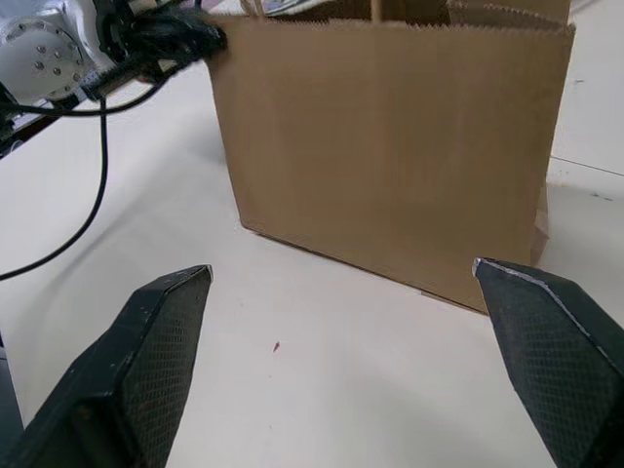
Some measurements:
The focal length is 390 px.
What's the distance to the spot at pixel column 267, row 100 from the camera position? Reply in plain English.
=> From where the picture was taken, the spot at pixel column 267, row 100 is about 8.9 inches away.
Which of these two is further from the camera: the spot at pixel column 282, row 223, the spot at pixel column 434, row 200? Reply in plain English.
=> Of the spot at pixel column 282, row 223 and the spot at pixel column 434, row 200, the camera is farther from the spot at pixel column 282, row 223.
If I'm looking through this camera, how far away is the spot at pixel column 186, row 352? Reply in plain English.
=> From the viewpoint of this photo, the spot at pixel column 186, row 352 is 3.2 inches away.
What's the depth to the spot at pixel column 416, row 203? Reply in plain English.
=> The scene depth at the spot at pixel column 416, row 203 is 8.0 inches.
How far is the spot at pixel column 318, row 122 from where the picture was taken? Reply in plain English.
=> The spot at pixel column 318, row 122 appears at a camera distance of 8.4 inches.
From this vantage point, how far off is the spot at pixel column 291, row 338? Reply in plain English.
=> Along the camera's viewing axis, the spot at pixel column 291, row 338 is 9.6 inches out.
